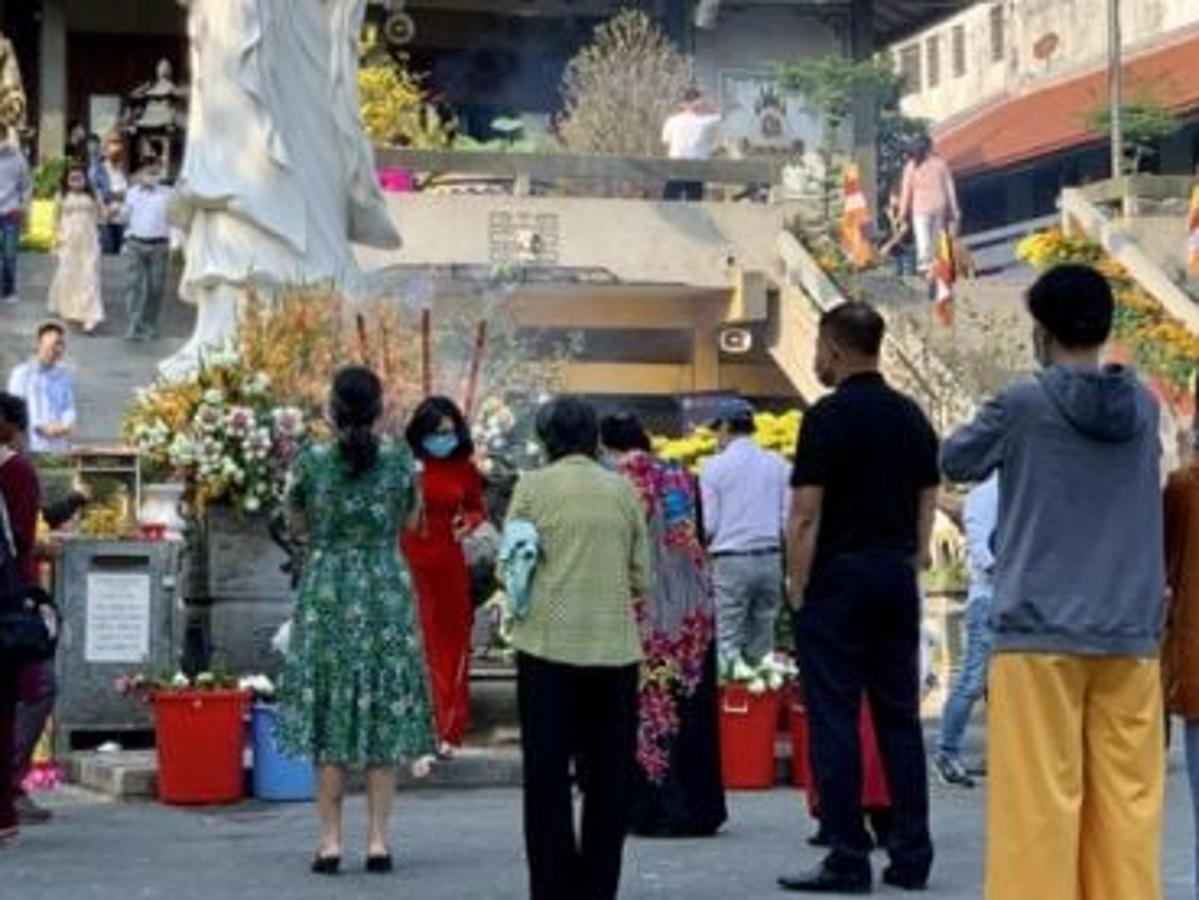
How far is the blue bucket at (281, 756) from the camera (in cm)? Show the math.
Endpoints: (273, 701), (273, 802)
True span ≈ 40.0 cm
Span in pixels = 802 − 701 = 101 px
Focal length ≈ 2960 px
Distance from the camera = focal length × true span / span in pixels = 2960 × 40.0 / 101 = 1172.3 cm
